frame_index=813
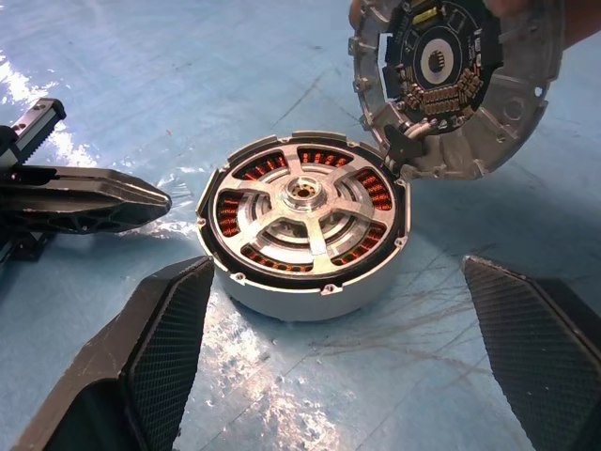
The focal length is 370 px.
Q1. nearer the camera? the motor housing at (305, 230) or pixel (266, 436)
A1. pixel (266, 436)

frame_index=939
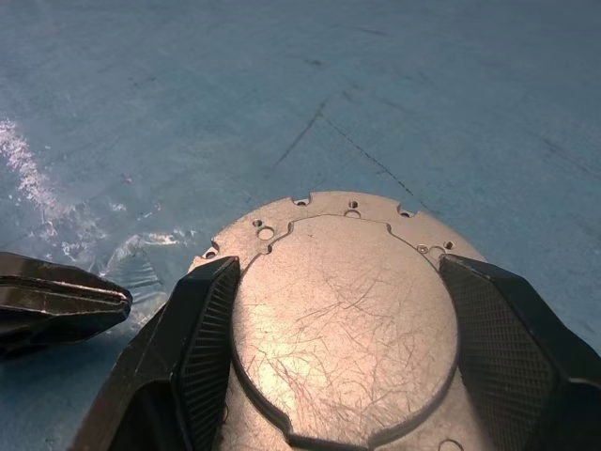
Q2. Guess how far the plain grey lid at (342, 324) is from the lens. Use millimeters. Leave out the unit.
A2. 88

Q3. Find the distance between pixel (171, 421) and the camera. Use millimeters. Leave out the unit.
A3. 61

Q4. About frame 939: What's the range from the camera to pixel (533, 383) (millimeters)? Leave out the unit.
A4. 63

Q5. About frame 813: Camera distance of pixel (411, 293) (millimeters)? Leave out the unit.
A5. 171

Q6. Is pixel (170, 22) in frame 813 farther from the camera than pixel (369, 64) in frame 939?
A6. yes

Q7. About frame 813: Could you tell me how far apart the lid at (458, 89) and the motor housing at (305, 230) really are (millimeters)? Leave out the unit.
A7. 83

